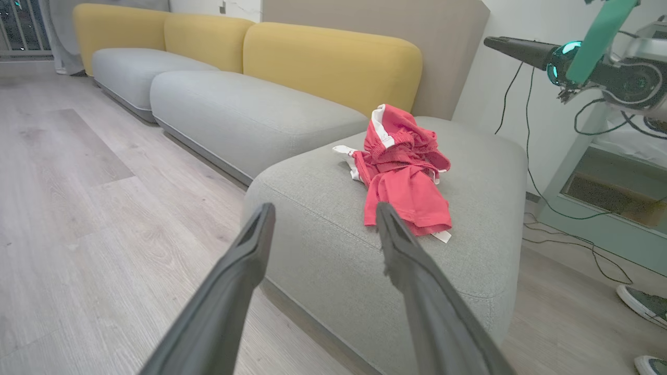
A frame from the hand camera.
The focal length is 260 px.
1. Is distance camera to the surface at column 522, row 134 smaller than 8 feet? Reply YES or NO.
YES
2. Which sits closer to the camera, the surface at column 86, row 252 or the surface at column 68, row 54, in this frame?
the surface at column 86, row 252
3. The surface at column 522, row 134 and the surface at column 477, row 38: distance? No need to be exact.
2 feet
